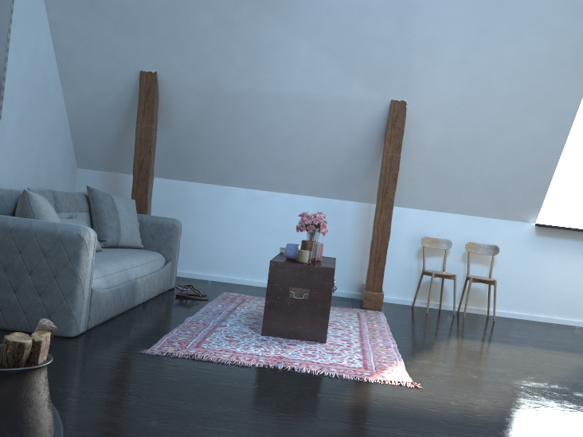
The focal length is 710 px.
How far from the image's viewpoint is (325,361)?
402cm

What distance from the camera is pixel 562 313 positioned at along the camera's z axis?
684 centimetres

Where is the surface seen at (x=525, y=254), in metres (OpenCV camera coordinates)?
(2.30, 0.35, 6.85)

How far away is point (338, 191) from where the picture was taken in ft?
22.6

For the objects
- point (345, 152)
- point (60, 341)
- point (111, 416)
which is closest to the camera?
point (111, 416)

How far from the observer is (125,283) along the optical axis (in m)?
4.80

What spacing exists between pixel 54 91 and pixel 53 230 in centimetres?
287

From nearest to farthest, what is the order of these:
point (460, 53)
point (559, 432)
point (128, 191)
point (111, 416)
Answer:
point (111, 416)
point (559, 432)
point (460, 53)
point (128, 191)

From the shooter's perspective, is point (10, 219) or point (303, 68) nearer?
point (10, 219)

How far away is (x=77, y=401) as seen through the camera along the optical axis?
2840 millimetres

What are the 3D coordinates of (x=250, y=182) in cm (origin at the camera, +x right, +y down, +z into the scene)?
(-40, -35, 697)

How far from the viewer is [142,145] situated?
6.39 m

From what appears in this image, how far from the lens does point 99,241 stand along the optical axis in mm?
5612

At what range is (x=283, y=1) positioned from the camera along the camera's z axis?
567 cm

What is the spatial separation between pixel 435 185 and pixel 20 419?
5.14m

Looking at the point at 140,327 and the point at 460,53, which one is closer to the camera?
the point at 140,327

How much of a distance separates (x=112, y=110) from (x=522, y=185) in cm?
388

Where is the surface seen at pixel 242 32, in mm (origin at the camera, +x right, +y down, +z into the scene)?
(-406, -1551, 5899)

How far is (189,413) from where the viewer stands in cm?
284

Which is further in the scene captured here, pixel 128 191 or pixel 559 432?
pixel 128 191

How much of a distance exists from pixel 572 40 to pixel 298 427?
4175 millimetres

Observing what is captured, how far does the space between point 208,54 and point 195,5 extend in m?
0.45

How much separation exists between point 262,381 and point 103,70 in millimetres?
3882
